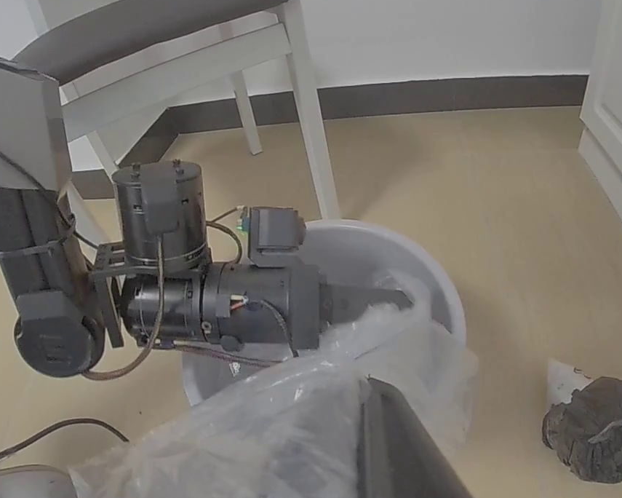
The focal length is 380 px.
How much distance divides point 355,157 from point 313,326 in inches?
26.06

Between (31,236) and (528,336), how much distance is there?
22.34 inches

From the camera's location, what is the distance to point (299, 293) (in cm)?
23.8

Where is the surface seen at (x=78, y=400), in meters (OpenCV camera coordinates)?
(-0.376, 0.253, 0.555)

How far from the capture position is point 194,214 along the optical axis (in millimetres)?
237

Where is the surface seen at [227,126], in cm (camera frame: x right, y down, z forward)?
(-24.3, -34.2, 102.8)

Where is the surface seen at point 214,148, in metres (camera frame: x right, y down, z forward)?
(-0.262, -0.264, 0.978)

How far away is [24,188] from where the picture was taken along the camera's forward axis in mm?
189

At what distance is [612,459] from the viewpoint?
24.6cm

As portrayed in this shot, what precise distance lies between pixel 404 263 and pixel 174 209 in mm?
211

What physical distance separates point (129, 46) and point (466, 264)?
21.95 inches

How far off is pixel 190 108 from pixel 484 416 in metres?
0.998

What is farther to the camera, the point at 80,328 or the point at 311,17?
the point at 311,17

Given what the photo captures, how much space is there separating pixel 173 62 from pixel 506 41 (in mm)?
774

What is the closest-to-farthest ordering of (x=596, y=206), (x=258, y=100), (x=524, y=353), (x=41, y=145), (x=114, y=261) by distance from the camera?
(x=41, y=145) < (x=114, y=261) < (x=524, y=353) < (x=596, y=206) < (x=258, y=100)

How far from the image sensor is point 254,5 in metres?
0.352

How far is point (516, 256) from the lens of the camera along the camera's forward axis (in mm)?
573

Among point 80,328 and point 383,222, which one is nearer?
point 80,328

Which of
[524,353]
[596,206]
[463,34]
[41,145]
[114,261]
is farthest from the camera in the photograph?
[463,34]

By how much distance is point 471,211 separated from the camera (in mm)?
661

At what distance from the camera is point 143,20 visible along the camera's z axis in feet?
1.089

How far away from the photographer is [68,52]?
0.318 meters
